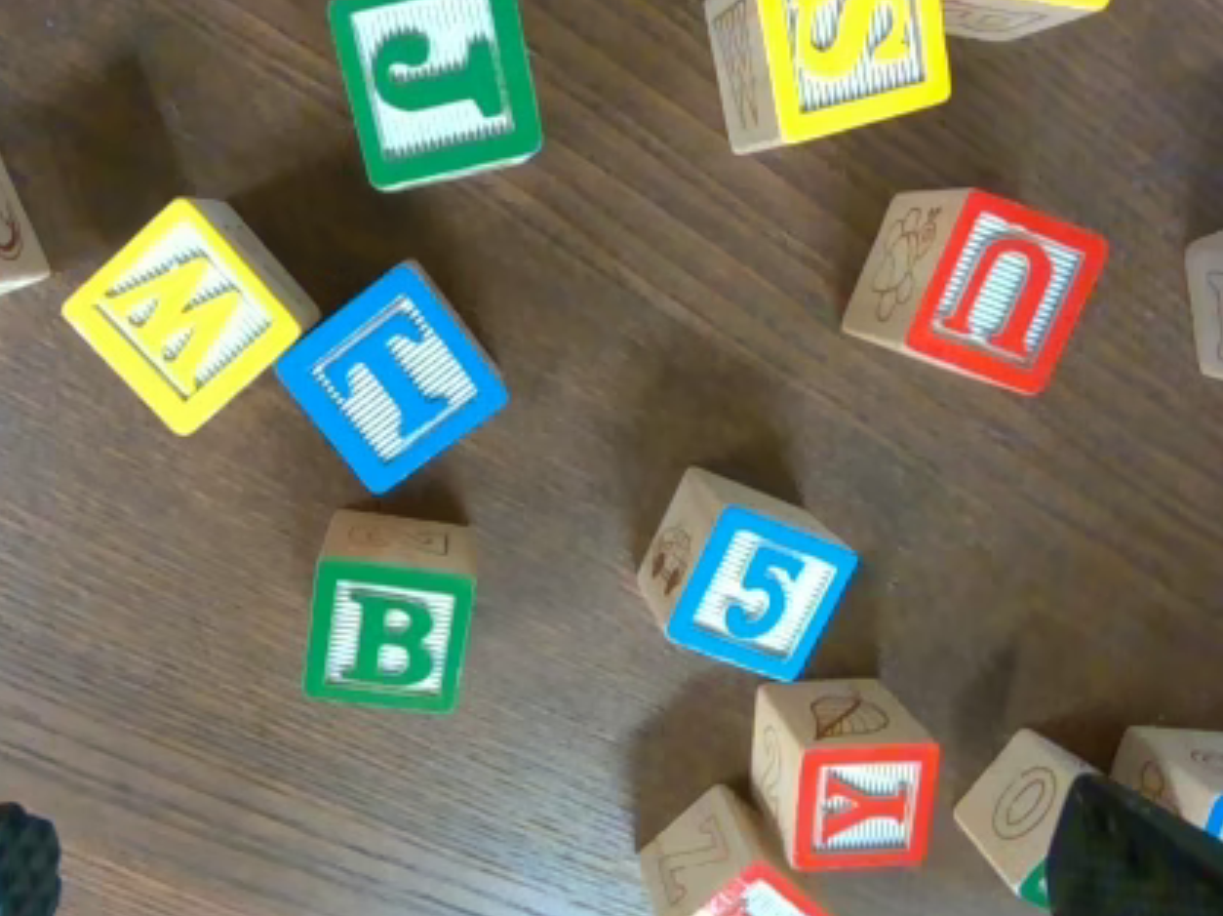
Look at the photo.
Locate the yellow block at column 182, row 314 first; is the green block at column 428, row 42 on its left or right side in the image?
Right.
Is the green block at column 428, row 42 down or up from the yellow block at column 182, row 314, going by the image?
Up.
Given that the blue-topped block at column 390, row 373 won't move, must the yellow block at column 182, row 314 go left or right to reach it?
Right.
